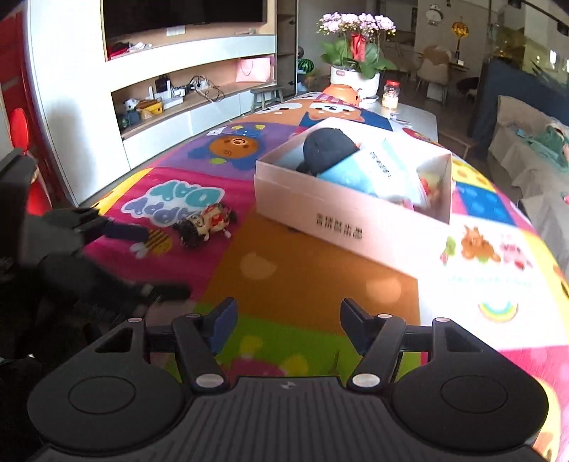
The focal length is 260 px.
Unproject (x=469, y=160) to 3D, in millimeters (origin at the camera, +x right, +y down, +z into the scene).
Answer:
(1297, -572, 1518)

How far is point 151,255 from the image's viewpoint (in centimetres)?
26.0

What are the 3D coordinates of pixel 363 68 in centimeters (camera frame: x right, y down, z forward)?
(35.1, -80.6, 102.2)

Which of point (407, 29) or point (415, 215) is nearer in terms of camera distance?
point (415, 215)

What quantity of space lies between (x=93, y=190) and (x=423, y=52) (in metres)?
4.08

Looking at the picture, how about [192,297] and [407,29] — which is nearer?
[192,297]

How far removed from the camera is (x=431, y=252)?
0.21 meters

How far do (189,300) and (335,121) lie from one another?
0.33m

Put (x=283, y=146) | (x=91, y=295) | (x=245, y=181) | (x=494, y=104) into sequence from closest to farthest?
(x=91, y=295), (x=283, y=146), (x=245, y=181), (x=494, y=104)

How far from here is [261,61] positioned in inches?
82.19

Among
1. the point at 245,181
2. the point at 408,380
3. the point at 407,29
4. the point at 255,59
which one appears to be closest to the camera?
the point at 408,380

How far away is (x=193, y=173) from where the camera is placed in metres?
0.38

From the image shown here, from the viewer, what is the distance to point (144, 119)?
58.50 inches

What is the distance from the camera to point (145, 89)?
1524 millimetres

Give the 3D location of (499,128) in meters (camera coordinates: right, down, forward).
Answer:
(1.462, -0.769, 1.277)

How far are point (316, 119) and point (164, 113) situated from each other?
1.55 m

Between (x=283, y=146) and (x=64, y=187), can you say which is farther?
(x=64, y=187)

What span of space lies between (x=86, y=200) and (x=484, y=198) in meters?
1.83

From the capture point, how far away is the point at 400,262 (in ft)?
0.78

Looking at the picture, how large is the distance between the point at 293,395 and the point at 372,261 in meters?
0.22

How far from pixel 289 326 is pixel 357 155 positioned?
19.4cm

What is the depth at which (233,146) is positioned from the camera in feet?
1.43

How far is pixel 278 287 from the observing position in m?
0.24
